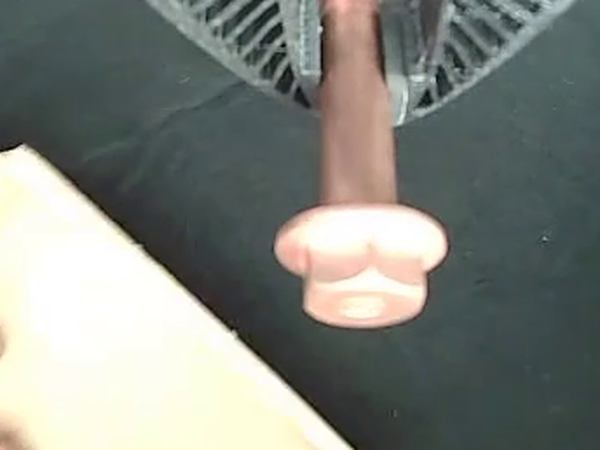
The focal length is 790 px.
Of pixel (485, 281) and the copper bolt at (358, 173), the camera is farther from pixel (485, 281).
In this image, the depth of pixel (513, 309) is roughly 259 millimetres.
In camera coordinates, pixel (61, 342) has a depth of 237 millimetres.
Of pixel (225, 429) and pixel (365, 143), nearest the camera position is pixel (365, 143).
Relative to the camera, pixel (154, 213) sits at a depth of 250 millimetres.
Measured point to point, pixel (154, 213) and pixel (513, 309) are 120 millimetres apart.
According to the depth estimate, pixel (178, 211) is 251 millimetres from the camera.
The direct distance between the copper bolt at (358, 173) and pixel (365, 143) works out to 6 millimetres.
